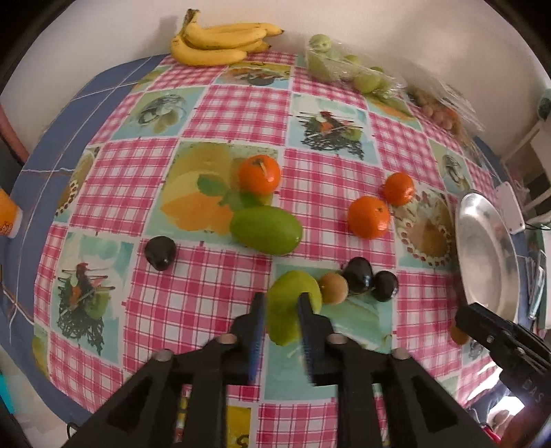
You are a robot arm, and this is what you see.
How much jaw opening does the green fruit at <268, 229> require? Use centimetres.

Something like 3.4 cm.

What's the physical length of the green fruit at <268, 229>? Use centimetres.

It measures roughly 5.4 cm.

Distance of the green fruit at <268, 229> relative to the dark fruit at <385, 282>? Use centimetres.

approx 10.7 cm

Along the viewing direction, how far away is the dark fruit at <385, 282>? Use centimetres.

It's about 16.1 cm away.

